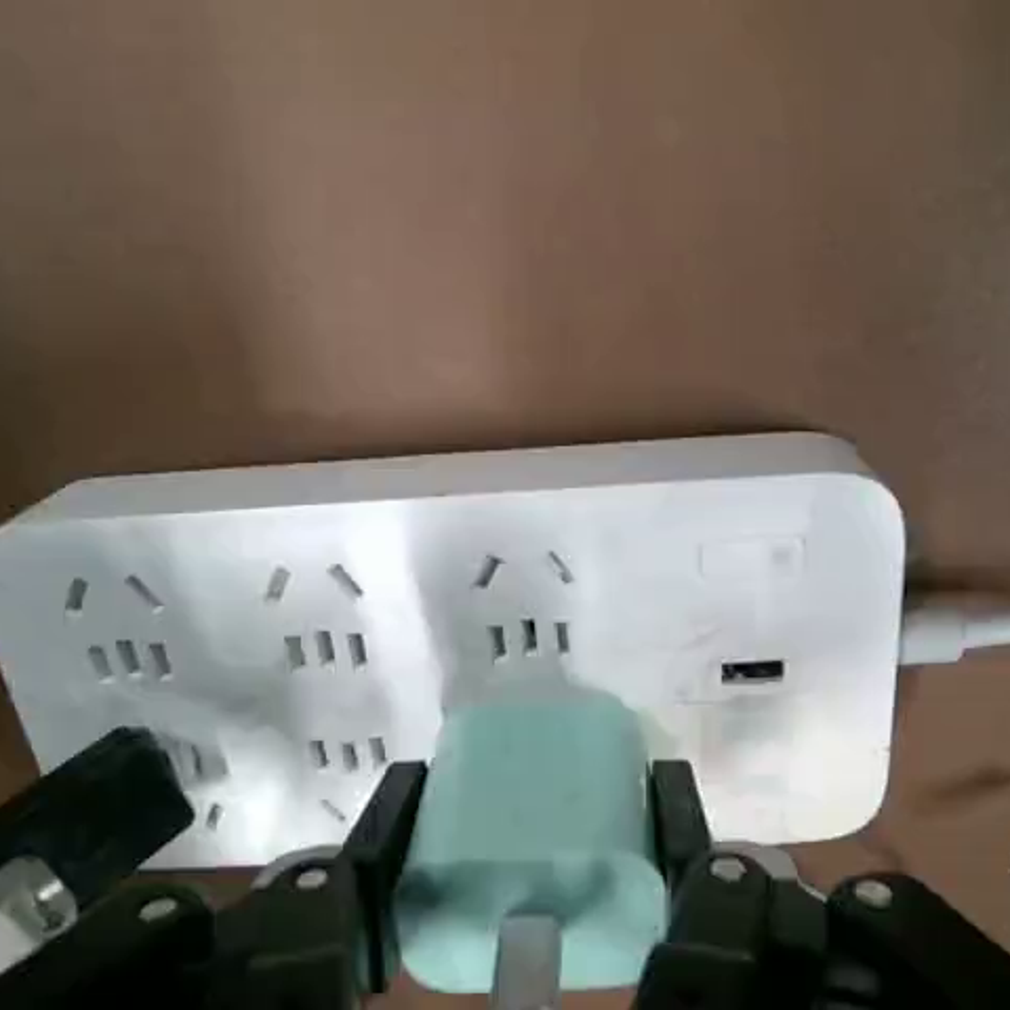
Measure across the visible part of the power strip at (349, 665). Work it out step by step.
Actual size ≈ 18.1 cm
Opposite edges: (7, 687), (900, 631)
Size in pixels = sqrt((900 - 7)^2 + (687 - 631)^2) = 895 px
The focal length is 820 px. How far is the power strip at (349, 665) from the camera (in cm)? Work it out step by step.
Distance = focal length * actual size / size in pixels = 820 * 18.1 / 895 = 16.6 cm
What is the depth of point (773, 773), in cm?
17.2
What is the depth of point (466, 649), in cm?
16.1
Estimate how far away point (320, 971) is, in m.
0.083
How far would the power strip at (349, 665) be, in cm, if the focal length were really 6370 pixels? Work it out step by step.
Distance = focal length * actual size / size in pixels = 6370 * 18.1 / 895 = 128.8 cm
